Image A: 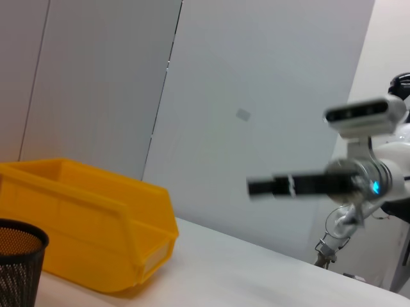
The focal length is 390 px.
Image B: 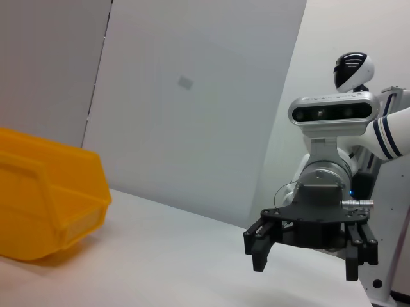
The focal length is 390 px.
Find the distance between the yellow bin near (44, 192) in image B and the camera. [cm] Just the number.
41.1
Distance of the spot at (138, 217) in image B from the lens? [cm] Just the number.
69.0
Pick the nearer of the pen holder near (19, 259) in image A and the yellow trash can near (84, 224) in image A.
pen holder
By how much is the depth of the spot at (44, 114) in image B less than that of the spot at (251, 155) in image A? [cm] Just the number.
13.1
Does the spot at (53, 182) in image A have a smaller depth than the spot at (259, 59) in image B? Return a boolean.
True
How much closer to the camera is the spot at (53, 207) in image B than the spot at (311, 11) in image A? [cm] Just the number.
39.4
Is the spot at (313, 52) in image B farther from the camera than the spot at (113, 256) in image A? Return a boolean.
True
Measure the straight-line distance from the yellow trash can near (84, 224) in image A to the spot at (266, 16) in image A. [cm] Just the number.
58.9
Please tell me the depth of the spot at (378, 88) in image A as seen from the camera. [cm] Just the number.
220.1
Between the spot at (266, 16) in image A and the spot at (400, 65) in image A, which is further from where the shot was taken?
spot at (400, 65) in image A
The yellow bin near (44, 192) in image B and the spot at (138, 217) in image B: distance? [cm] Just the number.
29.4
